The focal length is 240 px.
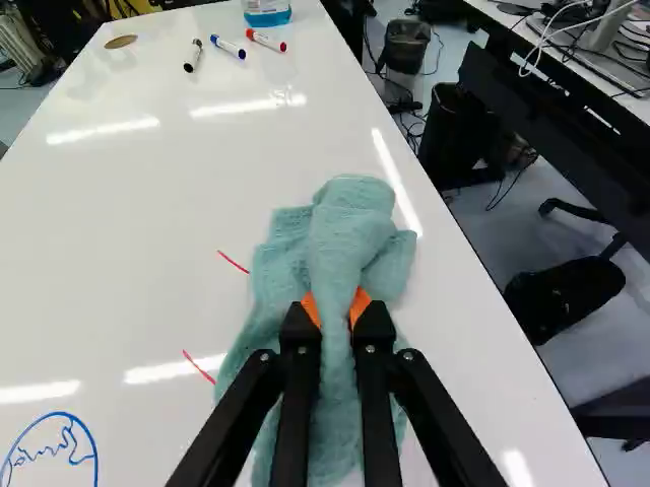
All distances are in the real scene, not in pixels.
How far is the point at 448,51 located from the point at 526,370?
3.064 meters

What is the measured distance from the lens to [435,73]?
2059 mm

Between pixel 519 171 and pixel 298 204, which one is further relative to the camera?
pixel 519 171

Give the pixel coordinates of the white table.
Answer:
(152, 232)

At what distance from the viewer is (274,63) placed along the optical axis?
0.461m

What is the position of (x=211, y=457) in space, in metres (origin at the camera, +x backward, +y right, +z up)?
(-0.082, -0.043, -0.070)

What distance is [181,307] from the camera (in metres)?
0.221

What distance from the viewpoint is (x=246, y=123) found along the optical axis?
0.363 metres

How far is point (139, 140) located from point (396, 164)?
370mm

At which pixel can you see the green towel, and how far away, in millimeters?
(349, 228), 192 millimeters

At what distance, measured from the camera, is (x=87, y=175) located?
0.314 meters

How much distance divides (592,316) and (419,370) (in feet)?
4.473

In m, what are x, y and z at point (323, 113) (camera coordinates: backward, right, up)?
(-0.373, -0.018, 0.218)

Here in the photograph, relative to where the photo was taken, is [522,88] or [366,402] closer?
[366,402]

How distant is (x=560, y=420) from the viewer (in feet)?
0.565

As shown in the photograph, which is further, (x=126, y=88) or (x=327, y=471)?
(x=126, y=88)

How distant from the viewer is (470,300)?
8.64 inches

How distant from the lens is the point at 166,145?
1.115 ft

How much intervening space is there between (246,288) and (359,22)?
7.276 feet
